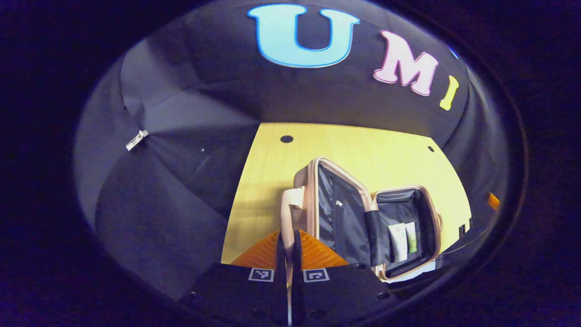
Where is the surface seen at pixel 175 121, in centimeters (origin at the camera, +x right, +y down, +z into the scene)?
(-41.8, -18.8, 38.8)

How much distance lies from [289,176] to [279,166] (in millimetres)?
63

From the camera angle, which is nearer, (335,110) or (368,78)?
(368,78)

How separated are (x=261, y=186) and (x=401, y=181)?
546 mm

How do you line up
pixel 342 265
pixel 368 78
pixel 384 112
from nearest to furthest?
pixel 342 265 → pixel 368 78 → pixel 384 112

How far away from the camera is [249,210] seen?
0.411m

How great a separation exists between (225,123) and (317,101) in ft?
1.277

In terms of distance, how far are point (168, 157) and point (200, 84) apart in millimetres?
325

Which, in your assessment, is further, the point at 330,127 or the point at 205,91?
the point at 330,127

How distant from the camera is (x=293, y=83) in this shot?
41.4 centimetres

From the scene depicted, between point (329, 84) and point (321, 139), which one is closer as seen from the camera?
point (329, 84)

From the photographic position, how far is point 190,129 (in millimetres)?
450

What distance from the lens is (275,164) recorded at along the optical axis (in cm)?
52.9

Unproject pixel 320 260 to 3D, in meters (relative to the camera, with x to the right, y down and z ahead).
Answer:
(0.021, 0.075, 0.080)

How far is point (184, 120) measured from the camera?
41.7cm

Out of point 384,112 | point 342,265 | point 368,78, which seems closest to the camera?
point 342,265

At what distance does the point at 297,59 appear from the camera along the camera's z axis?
0.318 meters

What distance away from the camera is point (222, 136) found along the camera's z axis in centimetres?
58.1

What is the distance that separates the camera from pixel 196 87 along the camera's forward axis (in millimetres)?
372

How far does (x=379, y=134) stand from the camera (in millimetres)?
628

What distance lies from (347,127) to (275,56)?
495mm

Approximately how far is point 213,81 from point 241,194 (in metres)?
0.455

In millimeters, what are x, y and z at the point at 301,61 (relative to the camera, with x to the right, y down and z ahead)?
(36, -352, 326)
